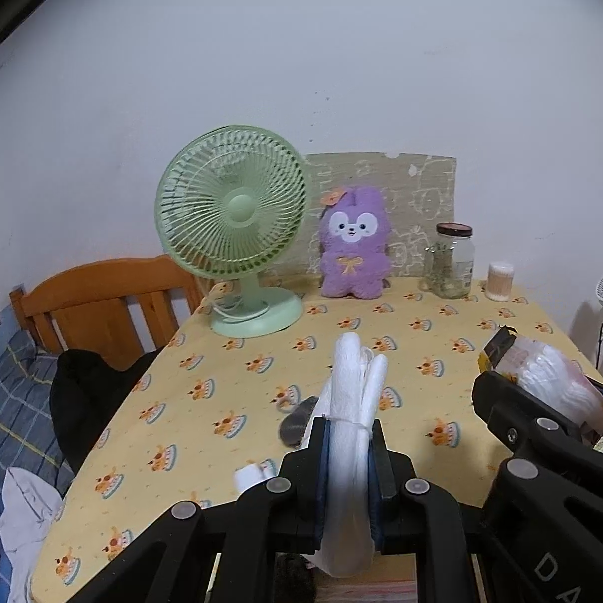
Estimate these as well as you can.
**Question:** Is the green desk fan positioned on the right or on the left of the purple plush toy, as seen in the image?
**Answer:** left

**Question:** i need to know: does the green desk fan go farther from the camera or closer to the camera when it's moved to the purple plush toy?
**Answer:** farther

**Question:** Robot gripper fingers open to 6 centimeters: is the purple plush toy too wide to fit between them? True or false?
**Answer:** true

